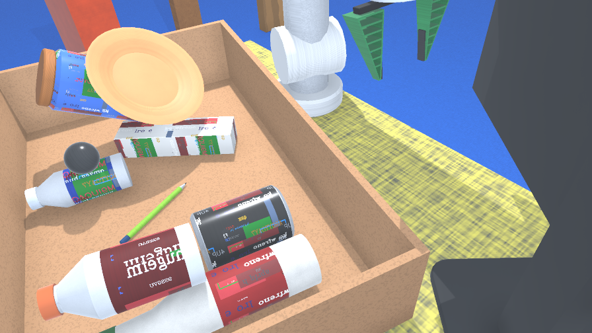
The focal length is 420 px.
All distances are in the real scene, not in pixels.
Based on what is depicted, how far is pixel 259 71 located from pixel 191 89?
0.112 meters

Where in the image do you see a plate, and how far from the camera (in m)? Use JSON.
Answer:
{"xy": [145, 76], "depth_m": 0.638}

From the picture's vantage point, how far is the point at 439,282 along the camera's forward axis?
0.481 metres

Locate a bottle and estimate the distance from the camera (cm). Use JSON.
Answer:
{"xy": [80, 185], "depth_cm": 58.2}

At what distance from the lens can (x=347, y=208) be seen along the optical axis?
0.504m

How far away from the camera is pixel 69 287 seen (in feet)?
1.231

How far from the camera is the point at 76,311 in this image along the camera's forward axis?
1.241ft

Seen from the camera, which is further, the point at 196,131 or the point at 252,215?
the point at 196,131

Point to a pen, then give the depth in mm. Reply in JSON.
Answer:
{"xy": [151, 215], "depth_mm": 580}

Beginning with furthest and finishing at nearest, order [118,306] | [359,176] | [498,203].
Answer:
[498,203] > [359,176] > [118,306]

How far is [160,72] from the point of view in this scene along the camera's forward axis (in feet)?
2.156

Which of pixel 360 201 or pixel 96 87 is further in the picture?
pixel 96 87

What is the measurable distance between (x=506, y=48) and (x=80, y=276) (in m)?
0.486

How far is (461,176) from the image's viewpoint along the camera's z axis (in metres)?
0.620

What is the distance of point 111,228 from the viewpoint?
57.4 cm

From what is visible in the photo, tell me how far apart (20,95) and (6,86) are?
0.023 m

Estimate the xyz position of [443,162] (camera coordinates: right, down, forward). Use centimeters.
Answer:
(22.5, -0.7, 64.5)

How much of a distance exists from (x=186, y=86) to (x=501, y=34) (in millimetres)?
448

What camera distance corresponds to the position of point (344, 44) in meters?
0.694

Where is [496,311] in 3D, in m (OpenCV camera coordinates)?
(0.215, 0.155, 0.451)
